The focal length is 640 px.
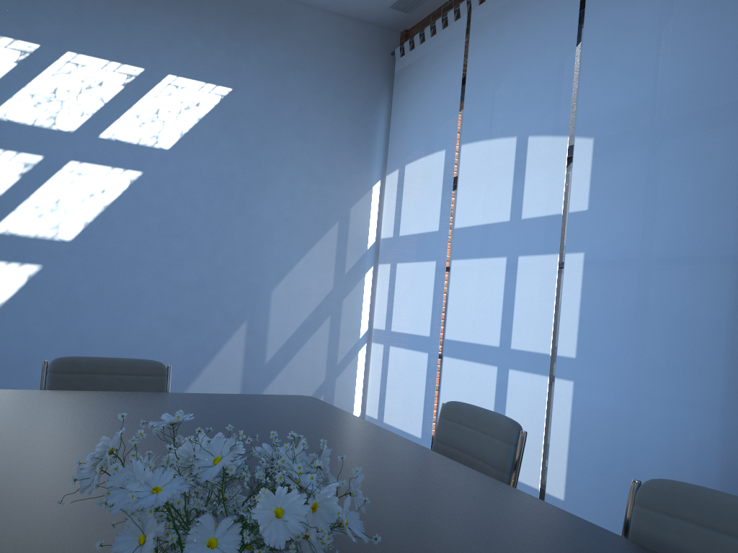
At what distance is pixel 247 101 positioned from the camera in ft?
18.6

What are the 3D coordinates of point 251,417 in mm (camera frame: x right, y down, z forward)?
(-437, 431, 2371)

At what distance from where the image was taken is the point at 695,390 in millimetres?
3011

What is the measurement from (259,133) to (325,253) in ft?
4.04

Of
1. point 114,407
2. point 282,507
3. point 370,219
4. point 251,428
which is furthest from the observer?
point 370,219

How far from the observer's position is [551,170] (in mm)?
4045

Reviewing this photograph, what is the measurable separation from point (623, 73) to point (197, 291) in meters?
3.70

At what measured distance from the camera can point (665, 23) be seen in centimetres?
334

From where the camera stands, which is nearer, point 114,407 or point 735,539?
point 735,539

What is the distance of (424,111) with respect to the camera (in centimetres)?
559

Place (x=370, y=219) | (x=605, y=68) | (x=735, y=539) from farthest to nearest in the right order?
(x=370, y=219) → (x=605, y=68) → (x=735, y=539)

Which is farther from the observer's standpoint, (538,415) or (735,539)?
(538,415)

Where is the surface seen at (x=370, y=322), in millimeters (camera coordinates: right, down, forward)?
(18, 206, 6259)

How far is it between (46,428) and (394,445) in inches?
42.3

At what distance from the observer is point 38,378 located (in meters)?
5.02

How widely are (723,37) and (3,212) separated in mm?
4878

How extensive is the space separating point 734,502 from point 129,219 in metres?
4.93

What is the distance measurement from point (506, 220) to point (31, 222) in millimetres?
3618

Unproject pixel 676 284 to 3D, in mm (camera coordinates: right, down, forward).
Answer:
(1518, -89, 3154)

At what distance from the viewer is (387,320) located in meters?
5.90

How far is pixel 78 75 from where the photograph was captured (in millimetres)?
5080

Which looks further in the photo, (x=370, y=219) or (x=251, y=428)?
(x=370, y=219)

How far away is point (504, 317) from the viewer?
4355 millimetres
